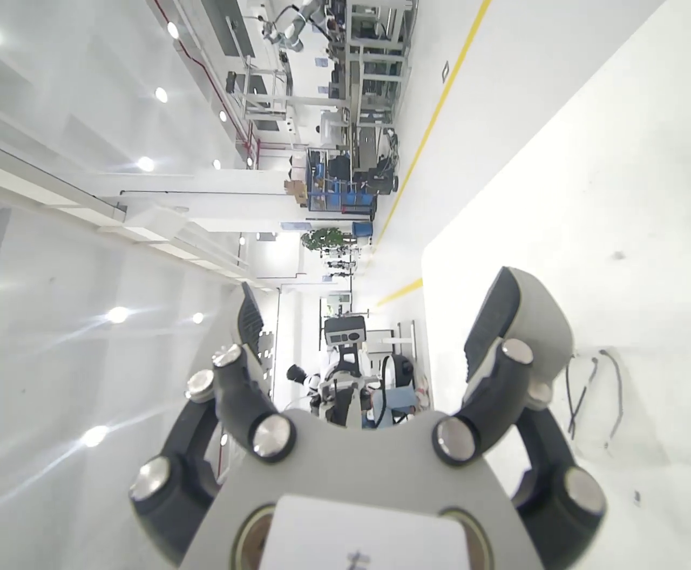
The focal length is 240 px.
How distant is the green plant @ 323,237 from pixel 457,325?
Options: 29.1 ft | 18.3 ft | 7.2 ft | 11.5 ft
18.3 ft
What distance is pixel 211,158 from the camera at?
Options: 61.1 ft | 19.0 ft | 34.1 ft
19.0 ft
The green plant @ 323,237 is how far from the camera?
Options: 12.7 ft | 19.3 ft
19.3 ft
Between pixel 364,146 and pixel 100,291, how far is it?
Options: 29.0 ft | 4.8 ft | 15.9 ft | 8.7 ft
15.9 ft
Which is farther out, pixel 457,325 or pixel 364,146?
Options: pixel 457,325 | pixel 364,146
pixel 364,146
